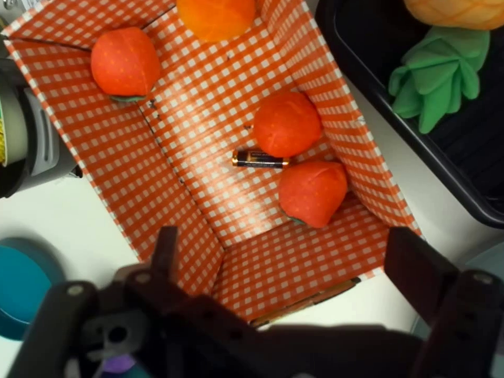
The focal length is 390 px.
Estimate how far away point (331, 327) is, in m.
0.097
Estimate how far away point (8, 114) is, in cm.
30.3
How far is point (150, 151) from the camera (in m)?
0.341
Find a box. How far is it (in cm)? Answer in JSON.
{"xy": [152, 146], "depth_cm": 34.8}
